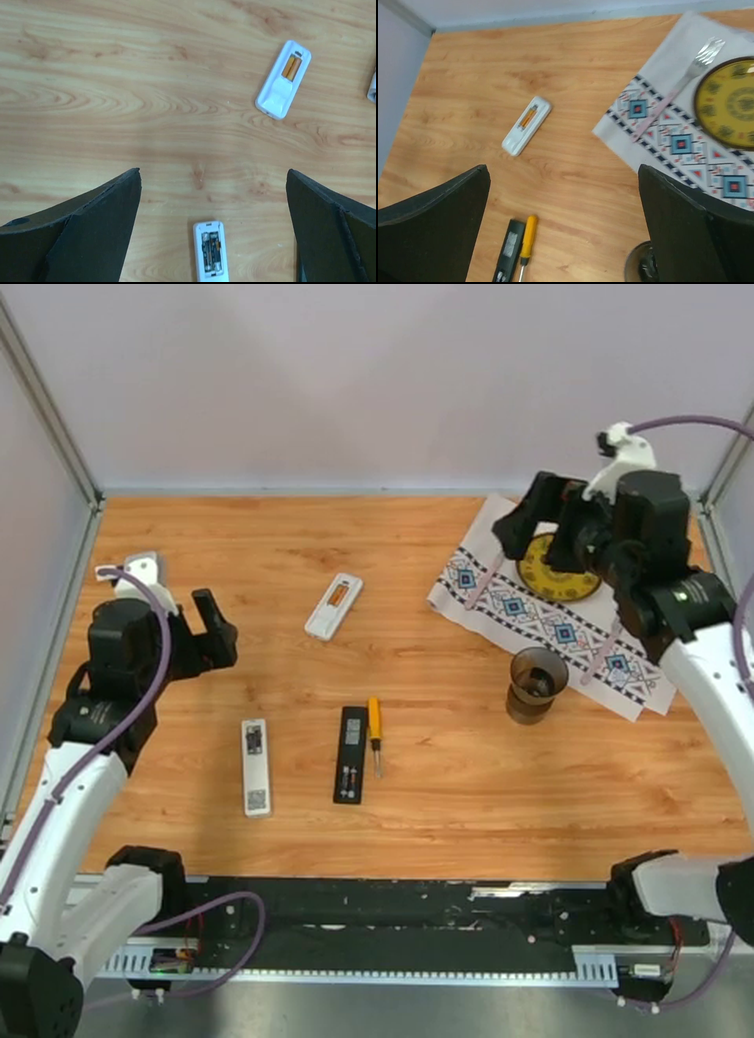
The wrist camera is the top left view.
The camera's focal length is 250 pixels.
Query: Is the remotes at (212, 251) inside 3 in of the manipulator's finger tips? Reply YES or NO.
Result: NO
